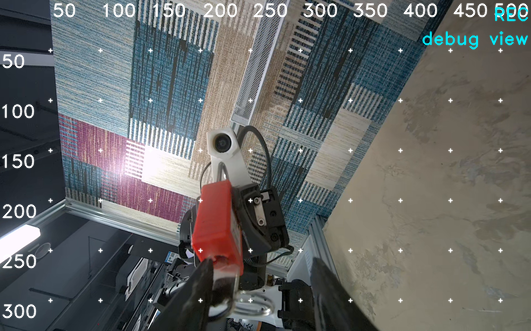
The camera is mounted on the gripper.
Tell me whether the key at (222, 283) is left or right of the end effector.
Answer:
left
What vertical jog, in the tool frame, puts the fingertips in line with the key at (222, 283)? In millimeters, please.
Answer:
down: 8 millimetres
